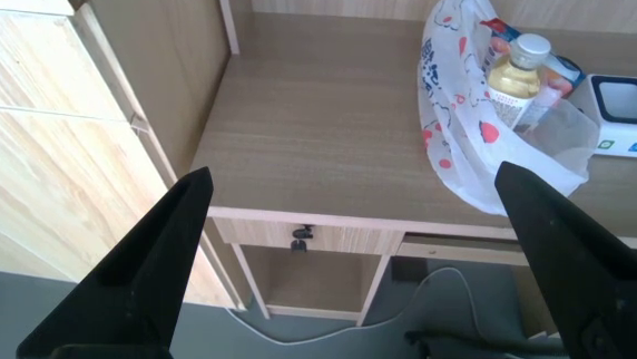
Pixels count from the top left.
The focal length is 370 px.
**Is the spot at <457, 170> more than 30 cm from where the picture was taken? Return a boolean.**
True

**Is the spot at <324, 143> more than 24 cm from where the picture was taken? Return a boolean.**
True

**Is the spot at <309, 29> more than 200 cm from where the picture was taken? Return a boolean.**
False

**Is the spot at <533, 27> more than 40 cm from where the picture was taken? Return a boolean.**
True

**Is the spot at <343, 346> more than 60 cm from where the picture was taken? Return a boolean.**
True

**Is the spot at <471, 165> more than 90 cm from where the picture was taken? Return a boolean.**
False

